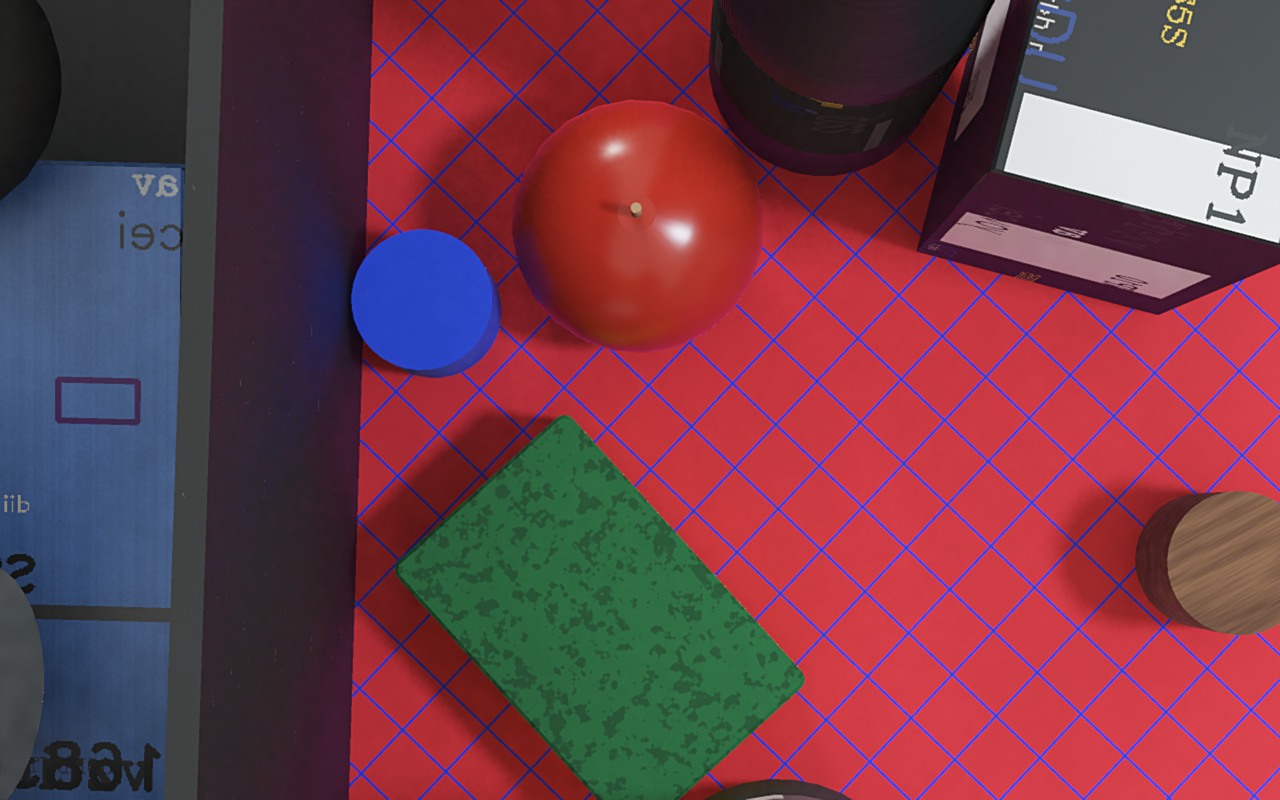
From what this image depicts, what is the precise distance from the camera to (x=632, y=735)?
0.637m

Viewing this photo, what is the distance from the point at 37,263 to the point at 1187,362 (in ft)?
0.959

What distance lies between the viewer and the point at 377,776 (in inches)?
26.35

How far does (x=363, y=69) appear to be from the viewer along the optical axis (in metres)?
0.661

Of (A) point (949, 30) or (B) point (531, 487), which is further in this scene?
(B) point (531, 487)

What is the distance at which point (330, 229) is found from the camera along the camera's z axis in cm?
60.6

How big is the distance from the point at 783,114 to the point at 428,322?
107mm

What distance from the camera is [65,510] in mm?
598

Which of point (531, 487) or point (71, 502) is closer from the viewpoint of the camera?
point (71, 502)

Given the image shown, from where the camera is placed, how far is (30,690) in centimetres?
56.2

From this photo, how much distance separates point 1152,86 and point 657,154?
0.466 ft

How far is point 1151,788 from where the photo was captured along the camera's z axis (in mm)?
667

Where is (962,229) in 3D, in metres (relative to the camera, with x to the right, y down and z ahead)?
(0.076, -0.040, 0.610)

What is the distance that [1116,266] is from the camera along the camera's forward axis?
1.981 feet

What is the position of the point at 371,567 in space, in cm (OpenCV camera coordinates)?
(-7.0, 4.4, 67.2)

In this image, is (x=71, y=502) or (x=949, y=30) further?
(x=71, y=502)

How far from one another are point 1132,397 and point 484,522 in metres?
0.172
